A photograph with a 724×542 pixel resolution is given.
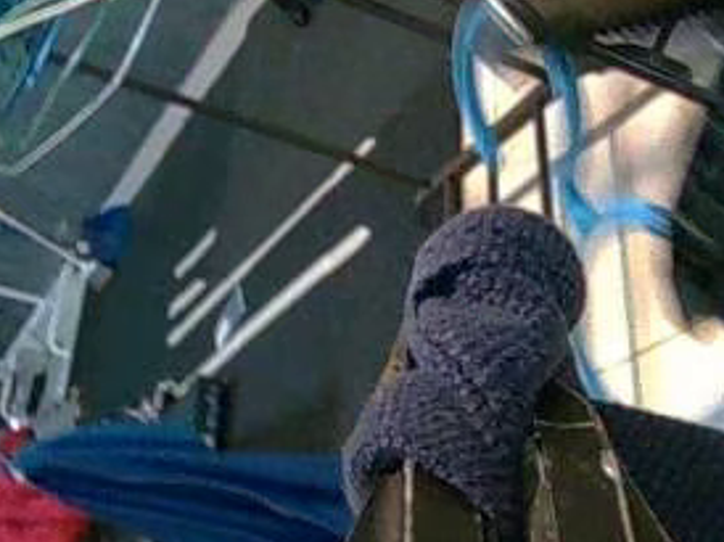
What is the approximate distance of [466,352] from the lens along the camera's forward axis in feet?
0.300

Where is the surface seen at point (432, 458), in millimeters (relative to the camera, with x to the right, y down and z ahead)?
(5, 14, 81)

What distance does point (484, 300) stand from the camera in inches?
3.87

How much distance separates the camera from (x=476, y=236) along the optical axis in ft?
0.352

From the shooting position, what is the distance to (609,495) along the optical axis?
80 millimetres

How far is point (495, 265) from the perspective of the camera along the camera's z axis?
103mm

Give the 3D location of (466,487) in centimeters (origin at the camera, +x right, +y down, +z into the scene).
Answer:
(0.8, 1.6, 8.0)

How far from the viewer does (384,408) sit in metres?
0.088

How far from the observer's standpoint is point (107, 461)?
0.941 m

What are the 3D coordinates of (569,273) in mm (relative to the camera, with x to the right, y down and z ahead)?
(21, 0, 107)

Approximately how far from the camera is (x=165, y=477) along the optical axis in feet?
3.072

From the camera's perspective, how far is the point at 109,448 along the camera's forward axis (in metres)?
0.948
